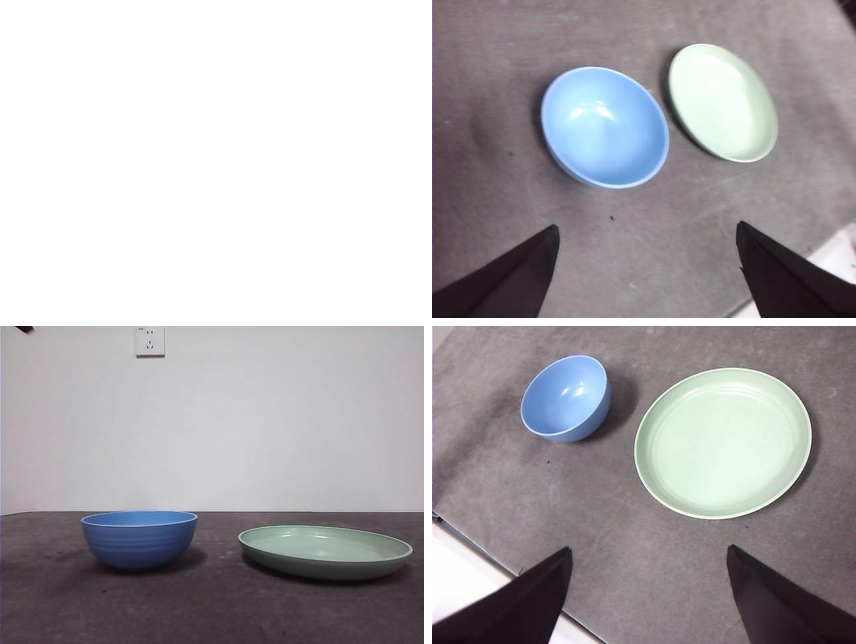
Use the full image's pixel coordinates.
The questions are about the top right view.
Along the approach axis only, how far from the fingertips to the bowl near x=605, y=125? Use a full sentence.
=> Along where the gripper points, the separation between its tips and the bowl near x=605, y=125 is 24.9 centimetres.
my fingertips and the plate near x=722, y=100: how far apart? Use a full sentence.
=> Distance from the claw tips to the plate near x=722, y=100 is estimated at 40.6 centimetres.
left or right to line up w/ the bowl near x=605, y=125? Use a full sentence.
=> In this image, the bowl near x=605, y=125 sits on the gripper's left.
